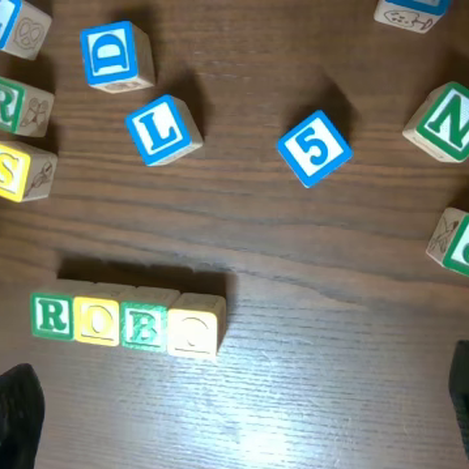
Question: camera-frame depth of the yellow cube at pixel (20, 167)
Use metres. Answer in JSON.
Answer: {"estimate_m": 0.253}

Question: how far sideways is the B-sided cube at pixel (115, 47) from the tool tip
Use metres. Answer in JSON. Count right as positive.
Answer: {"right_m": -0.065}

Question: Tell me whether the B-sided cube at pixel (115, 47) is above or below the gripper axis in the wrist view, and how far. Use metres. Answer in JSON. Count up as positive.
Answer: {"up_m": 0.067}

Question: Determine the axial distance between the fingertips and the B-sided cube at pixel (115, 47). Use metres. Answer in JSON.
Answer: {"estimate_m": 0.180}

